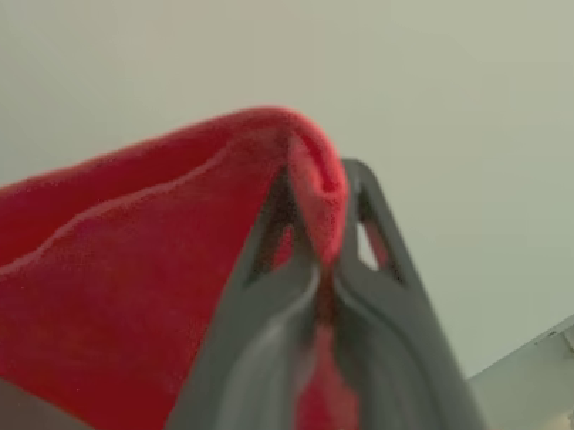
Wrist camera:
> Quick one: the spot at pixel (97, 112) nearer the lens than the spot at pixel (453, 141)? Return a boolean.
true
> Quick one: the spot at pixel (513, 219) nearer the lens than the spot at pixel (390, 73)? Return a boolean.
false
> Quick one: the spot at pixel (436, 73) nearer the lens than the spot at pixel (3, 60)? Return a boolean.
false
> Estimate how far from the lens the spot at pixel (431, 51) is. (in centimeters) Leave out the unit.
58.1
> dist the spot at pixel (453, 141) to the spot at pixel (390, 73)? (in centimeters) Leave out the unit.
11.4
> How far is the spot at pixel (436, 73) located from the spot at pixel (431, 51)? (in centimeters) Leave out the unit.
2.5
